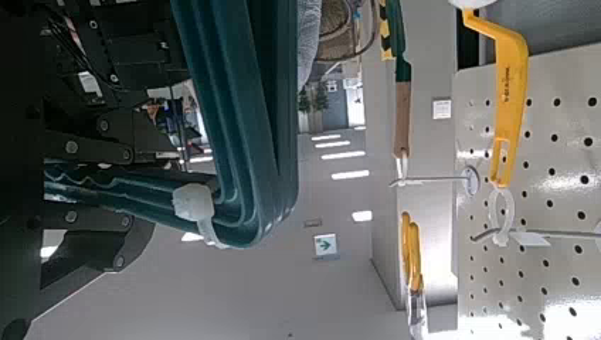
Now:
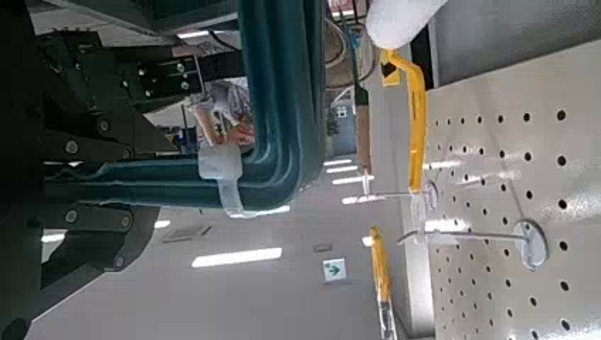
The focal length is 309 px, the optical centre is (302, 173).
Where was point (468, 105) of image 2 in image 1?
[540, 85]
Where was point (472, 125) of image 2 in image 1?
[544, 108]
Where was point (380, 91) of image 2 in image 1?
[378, 65]
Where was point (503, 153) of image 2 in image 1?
[591, 141]
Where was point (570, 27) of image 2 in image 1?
out of view
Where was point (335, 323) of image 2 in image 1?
[325, 296]
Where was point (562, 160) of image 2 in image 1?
out of view
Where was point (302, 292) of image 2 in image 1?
[293, 266]
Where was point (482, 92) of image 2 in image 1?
[566, 70]
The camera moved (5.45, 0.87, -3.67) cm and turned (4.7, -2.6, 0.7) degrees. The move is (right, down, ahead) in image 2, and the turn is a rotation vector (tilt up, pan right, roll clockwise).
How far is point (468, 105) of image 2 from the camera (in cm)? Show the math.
Match in image 1: (540, 85)
Lens distortion: small
Corrected for the turn = (540, 85) rotated by (-4.7, 2.6, -0.7) degrees = (557, 106)
Parallax in x = 557 - 468 = 89 px
Pixels from centre = 557 - 302 = 255 px
Depth = (focal length × move right - pixels from centre × move ahead) / parallax = (309 × 5.45 - 255 × (-3.67)) / 89 = (1684.05 - (-935.85)) / 89 = 2619.9 / 89 = 29.4 cm
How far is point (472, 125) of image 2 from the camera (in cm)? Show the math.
Match in image 1: (544, 108)
Lens distortion: small
Corrected for the turn = (544, 108) rotated by (-4.7, 2.6, -0.7) degrees = (563, 129)
Parallax in x = 563 - 472 = 91 px
Pixels from centre = 563 - 302 = 261 px
Depth = (focal length × move right - pixels from centre × move ahead) / parallax = (309 × 5.45 - 261 × (-3.67)) / 91 = (1684.05 - (-957.87)) / 91 = 2641.92 / 91 = 29.0 cm
